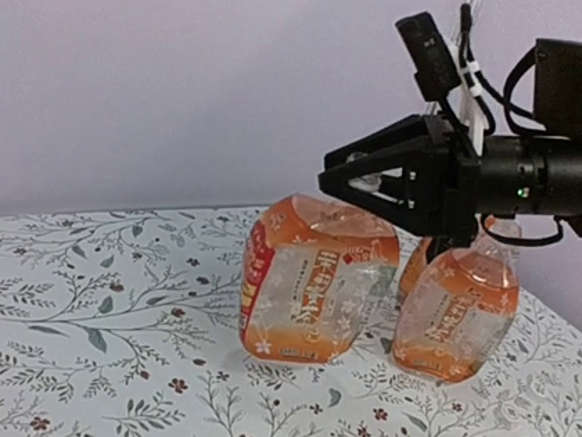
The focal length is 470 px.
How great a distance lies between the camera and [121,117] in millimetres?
604

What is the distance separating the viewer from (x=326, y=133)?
86.4cm

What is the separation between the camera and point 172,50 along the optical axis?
0.603 metres

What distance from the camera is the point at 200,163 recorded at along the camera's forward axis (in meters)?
0.721

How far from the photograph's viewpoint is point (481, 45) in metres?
0.943

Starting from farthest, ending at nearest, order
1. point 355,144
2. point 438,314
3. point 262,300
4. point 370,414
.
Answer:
point 438,314, point 370,414, point 262,300, point 355,144

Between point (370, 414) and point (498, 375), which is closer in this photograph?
point (370, 414)

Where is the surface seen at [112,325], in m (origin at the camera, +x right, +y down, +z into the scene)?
(-0.173, 0.104, 0.429)

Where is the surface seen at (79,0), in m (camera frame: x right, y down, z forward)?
(-0.250, -0.268, 0.493)

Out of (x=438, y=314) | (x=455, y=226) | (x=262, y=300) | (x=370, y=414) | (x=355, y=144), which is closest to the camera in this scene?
(x=455, y=226)

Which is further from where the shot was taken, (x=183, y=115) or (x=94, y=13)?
(x=183, y=115)

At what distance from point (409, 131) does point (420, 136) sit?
0.084 ft

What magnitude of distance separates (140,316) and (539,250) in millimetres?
779

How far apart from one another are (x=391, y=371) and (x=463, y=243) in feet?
0.821

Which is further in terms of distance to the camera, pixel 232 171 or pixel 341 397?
pixel 232 171

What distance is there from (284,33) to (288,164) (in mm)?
236

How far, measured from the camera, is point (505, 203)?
29.9 cm

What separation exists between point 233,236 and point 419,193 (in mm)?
411

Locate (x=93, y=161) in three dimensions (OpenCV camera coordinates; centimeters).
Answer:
(-26.9, -8.0, 60.6)

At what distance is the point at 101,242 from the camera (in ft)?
1.815

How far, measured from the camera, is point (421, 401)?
466mm

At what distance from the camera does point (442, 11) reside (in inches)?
35.61

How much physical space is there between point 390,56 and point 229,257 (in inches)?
20.55
